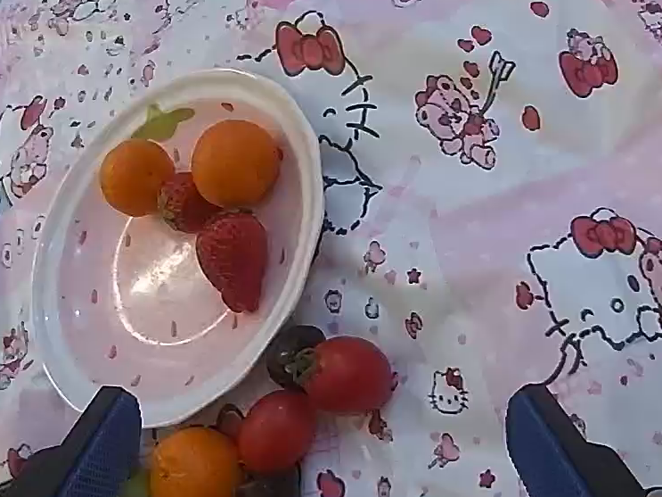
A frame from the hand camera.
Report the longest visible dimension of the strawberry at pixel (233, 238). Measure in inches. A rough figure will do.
2
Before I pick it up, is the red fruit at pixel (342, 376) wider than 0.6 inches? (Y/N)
Y
